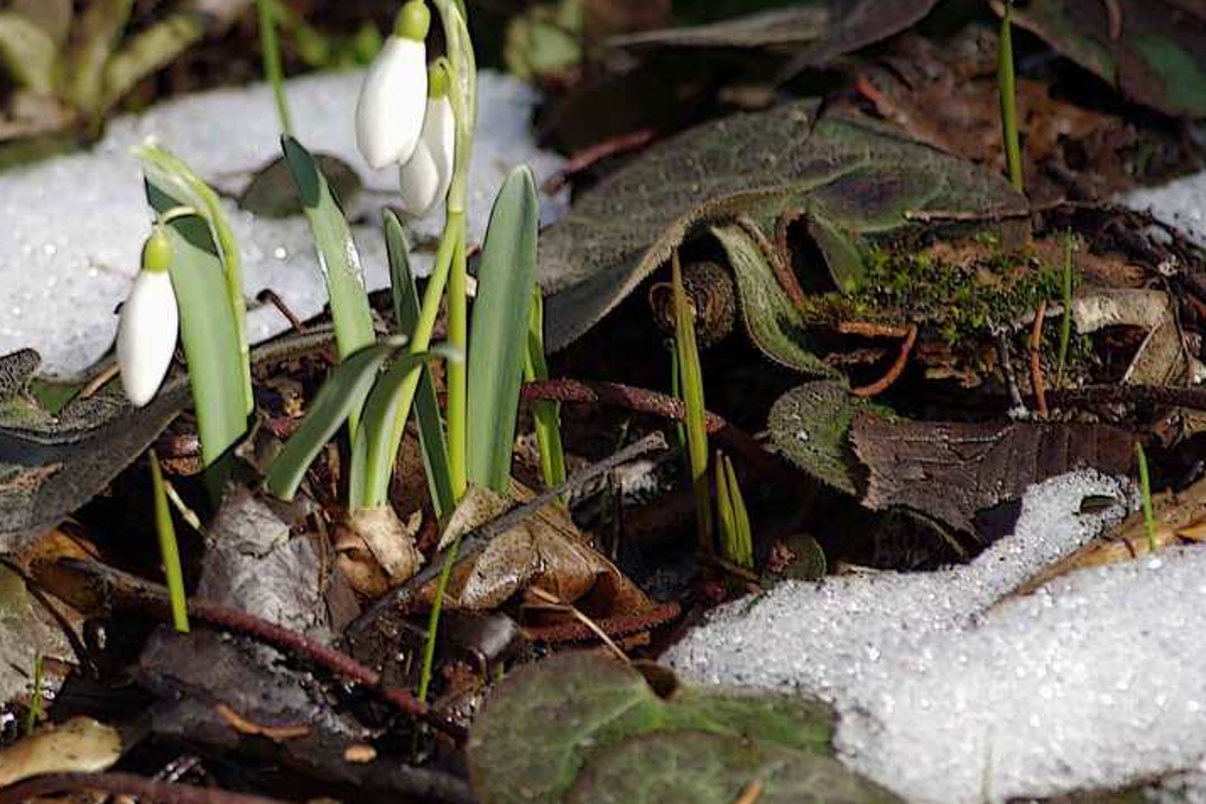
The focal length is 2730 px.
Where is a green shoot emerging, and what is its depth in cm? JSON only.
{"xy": [691, 402], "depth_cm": 53.2}
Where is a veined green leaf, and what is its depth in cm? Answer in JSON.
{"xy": [500, 330], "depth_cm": 51.7}
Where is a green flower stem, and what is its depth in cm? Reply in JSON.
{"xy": [453, 213], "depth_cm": 49.8}
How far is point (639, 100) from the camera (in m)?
0.730
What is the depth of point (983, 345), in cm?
56.8
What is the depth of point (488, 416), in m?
0.523
